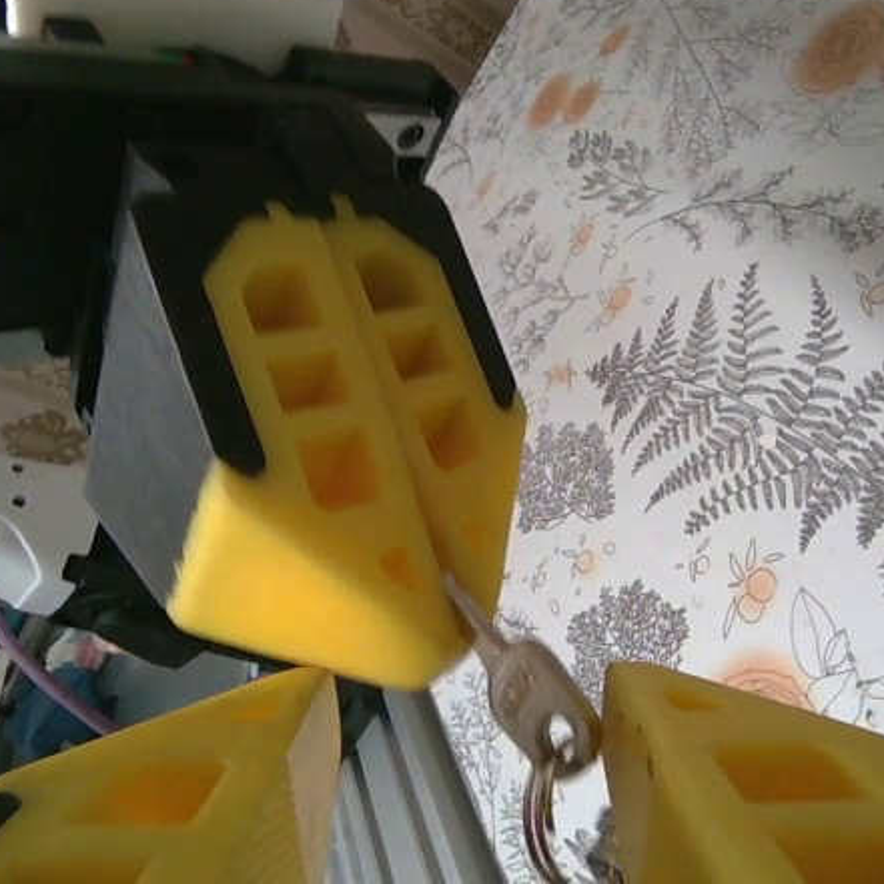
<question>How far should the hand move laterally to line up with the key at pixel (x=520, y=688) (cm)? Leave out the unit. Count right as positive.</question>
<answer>+0.6</answer>
